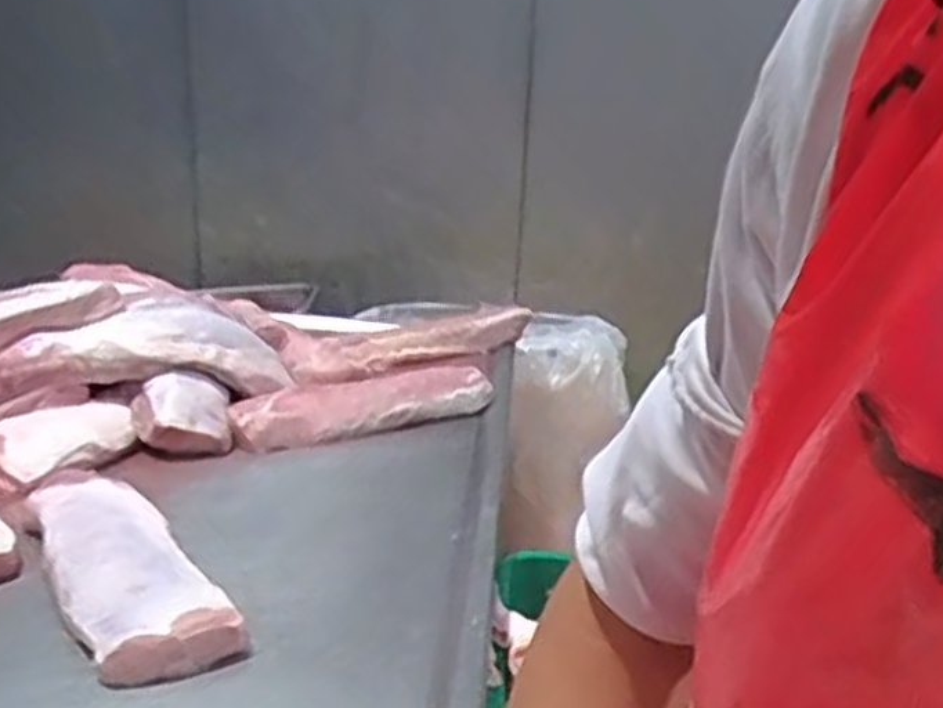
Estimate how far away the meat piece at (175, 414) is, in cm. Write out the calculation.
Opposite edges: (129, 407), (229, 407)
True size: about 14.2 cm
Size in the image = 229 - 129 = 100 px
Focal length: about 1040 px
Distance from the camera = focal length * true size / size in the image = 1040 * 14.2 / 100 = 147.7 cm
